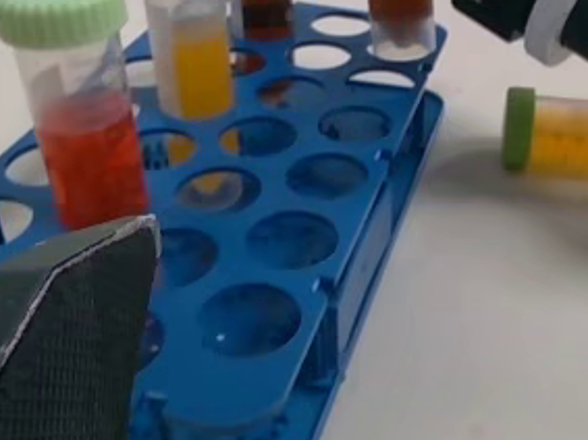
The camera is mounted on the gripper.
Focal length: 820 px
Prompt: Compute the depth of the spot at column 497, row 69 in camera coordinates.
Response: 42.3 centimeters

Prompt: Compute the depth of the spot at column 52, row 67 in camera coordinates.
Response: 21.9 centimeters

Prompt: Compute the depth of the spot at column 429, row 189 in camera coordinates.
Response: 34.0 centimeters

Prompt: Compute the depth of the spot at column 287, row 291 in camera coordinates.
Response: 22.6 centimeters

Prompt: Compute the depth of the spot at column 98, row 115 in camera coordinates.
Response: 23.3 centimeters

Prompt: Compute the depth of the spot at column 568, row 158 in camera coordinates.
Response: 33.9 centimeters

